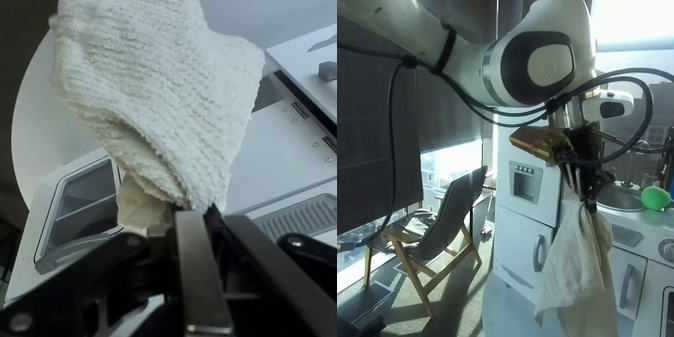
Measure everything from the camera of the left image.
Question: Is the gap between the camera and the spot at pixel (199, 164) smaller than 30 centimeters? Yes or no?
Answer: Yes

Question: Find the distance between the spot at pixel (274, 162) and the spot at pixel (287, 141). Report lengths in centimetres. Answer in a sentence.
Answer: It's about 4.0 centimeters.

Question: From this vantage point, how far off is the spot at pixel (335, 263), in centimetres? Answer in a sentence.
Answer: The spot at pixel (335, 263) sits about 11.6 centimeters away.

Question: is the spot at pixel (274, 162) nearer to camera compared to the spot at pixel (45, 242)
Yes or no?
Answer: Yes

